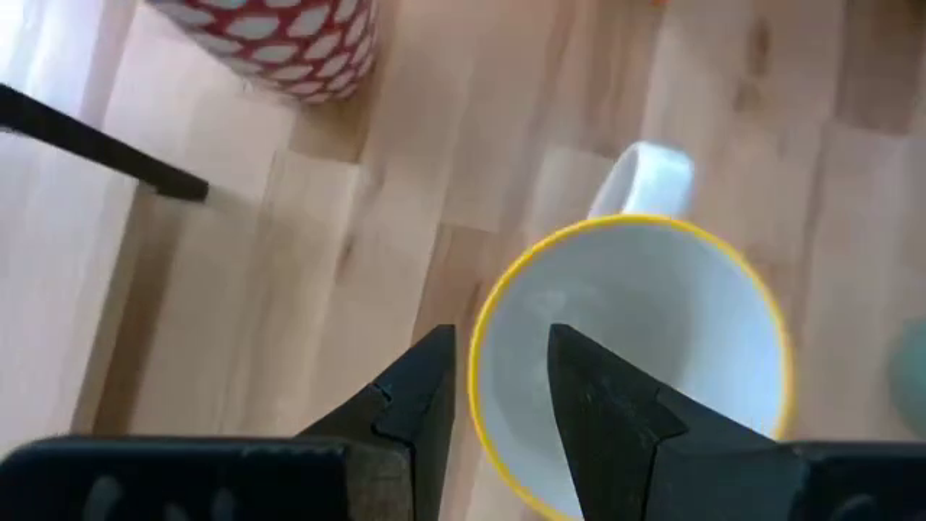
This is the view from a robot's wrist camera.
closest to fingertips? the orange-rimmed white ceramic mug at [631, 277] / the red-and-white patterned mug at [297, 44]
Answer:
The orange-rimmed white ceramic mug.
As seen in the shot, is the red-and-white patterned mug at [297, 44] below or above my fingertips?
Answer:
Above.
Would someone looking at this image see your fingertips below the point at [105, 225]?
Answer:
Yes.
